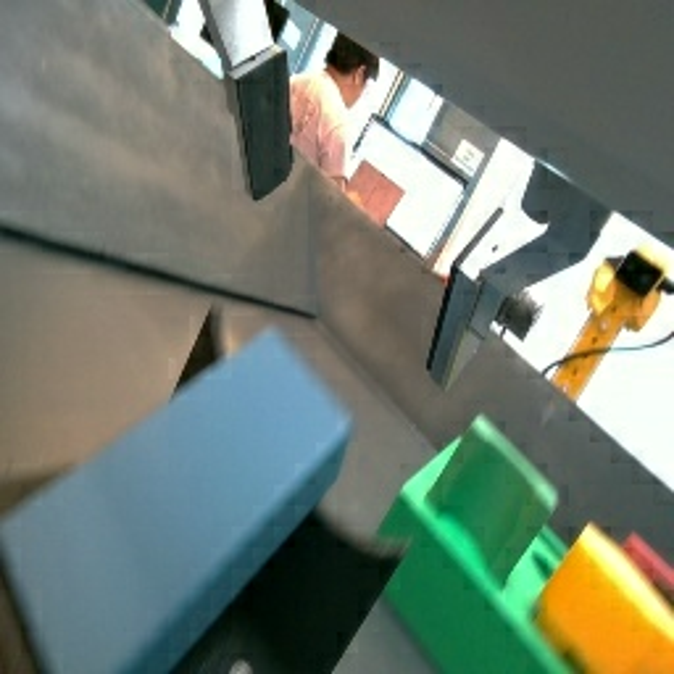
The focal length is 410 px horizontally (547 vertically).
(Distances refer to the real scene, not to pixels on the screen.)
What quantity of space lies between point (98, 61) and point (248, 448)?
34.0 centimetres

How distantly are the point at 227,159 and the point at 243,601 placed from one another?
41.1 centimetres

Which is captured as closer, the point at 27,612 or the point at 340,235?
the point at 27,612

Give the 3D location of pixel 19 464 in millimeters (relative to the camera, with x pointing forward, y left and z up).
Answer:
(169, 129, -40)

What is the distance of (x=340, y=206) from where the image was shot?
667mm

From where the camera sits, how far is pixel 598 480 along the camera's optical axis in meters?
0.489

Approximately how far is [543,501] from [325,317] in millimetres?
435

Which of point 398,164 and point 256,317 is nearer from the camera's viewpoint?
point 256,317

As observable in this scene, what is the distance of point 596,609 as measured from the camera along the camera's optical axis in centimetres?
22.0

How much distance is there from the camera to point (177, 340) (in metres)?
0.326

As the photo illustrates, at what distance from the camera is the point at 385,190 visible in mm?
2149

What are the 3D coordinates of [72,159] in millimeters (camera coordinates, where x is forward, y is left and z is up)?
(316, 199, 103)

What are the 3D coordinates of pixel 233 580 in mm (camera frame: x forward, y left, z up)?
(129, 30, -58)

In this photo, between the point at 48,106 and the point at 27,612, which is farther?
the point at 48,106

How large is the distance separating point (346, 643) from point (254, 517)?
0.064 m

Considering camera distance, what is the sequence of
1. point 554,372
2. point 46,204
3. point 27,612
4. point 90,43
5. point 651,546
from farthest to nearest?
point 554,372
point 651,546
point 90,43
point 46,204
point 27,612

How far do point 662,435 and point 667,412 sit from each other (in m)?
0.090

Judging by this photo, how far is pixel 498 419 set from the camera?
1.764ft

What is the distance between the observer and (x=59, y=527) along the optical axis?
11.5 cm

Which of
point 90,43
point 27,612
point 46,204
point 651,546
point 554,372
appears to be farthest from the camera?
point 554,372

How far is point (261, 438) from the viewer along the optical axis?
0.142 metres

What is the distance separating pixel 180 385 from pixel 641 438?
2428mm

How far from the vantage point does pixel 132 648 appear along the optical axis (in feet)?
0.337
